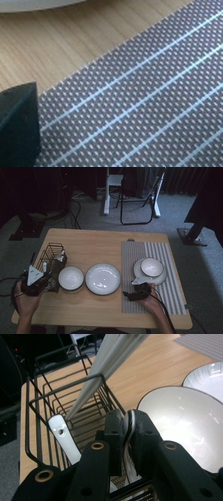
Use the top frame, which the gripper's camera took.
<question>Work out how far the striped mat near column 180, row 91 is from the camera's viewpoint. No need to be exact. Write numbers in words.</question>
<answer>Eleven centimetres</answer>
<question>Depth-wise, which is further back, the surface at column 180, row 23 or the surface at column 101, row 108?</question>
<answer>The surface at column 180, row 23</answer>
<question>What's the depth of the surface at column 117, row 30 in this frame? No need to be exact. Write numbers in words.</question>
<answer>Thirteen centimetres</answer>
